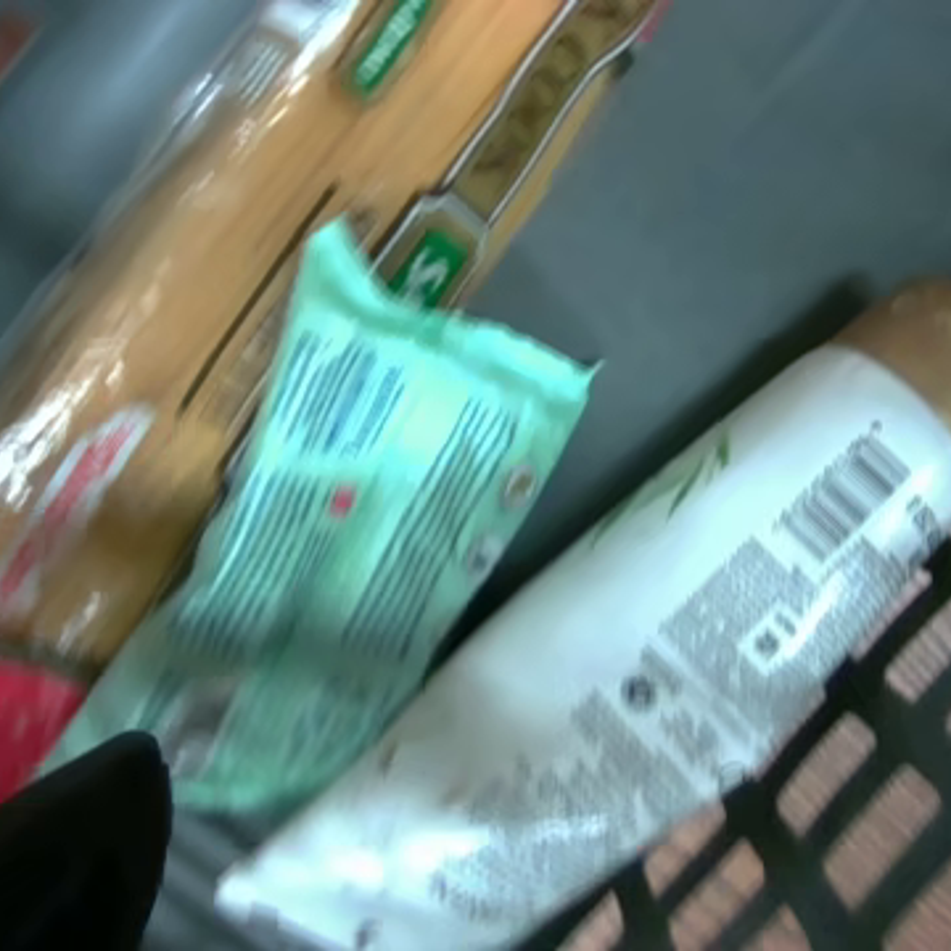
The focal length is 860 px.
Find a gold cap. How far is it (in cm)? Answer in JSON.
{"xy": [936, 334], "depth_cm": 18.7}
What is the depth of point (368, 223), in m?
0.172
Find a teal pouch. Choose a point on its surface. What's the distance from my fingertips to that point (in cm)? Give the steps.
Where the fingertips would meet: pixel (548, 782), depth ≈ 9.5 cm
Teal pouch: pixel (421, 413), depth ≈ 17.8 cm
Forward = object depth − fingertip depth = 17.8 − 9.5 = 8.3 cm
Right of the fingertips ≈ -2.7 cm
Down from the fingertips ≈ -4.7 cm
Straight-line distance = √(forward² + right² + down²) = √(8.3² + (-2.7)² + (-4.7)²) = 9.9 cm
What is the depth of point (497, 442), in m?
0.193
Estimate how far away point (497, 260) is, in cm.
19.7
